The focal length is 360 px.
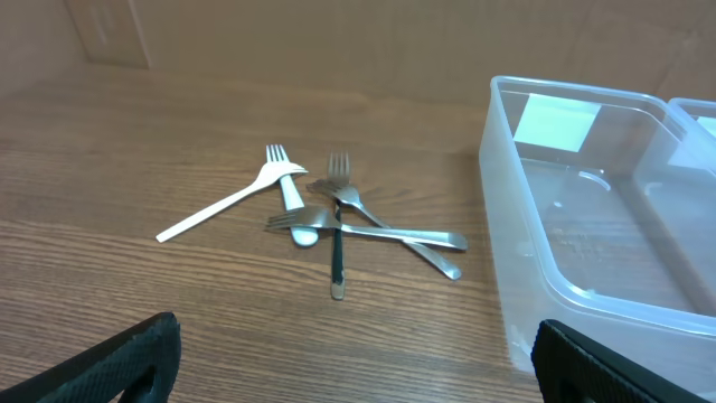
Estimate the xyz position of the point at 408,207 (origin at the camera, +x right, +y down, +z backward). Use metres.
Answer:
(0.051, 0.005, -0.378)

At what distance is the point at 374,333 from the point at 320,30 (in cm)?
45.7

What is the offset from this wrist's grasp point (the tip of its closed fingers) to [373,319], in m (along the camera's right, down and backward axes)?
(0.011, 0.054, -0.178)

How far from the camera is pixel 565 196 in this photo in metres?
0.413

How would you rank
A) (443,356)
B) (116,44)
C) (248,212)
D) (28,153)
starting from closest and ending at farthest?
(443,356), (248,212), (28,153), (116,44)

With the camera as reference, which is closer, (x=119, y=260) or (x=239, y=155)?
(x=119, y=260)

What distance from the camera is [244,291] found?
0.931 ft

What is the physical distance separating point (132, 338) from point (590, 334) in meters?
0.209

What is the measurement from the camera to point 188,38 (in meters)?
0.576

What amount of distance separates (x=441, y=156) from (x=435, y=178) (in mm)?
54

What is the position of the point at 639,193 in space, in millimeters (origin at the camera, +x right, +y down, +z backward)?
(332, -12, -427)

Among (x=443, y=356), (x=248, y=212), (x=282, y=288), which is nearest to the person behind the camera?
(x=443, y=356)

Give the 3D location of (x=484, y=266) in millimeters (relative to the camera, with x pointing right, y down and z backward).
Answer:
(111, 57, -322)

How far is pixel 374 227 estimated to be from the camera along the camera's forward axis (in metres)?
0.341

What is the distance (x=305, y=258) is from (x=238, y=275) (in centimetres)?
5.7

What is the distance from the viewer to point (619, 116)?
0.413 m

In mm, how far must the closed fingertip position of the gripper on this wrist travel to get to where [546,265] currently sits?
143

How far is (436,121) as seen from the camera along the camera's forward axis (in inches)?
21.14

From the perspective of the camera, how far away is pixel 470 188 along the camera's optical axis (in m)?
0.413

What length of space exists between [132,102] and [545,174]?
573mm

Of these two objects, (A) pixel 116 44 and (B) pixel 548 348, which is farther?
(A) pixel 116 44

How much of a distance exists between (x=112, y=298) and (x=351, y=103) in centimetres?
41.0

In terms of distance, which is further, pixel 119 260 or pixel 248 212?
pixel 248 212

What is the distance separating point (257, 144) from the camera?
1.484ft

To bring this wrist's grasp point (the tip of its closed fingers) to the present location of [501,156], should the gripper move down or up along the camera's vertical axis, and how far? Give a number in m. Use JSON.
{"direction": "up", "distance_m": 0.075}

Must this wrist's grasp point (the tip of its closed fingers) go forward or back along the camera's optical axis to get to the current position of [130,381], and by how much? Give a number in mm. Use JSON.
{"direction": "back", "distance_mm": 20}

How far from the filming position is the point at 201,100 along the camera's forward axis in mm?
540
